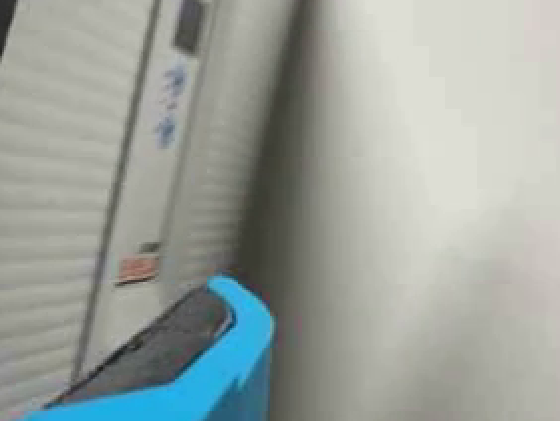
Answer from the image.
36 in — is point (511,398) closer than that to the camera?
Yes
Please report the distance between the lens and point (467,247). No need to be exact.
Approximately 18 in
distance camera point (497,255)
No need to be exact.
Approximately 18 in
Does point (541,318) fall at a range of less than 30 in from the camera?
Yes
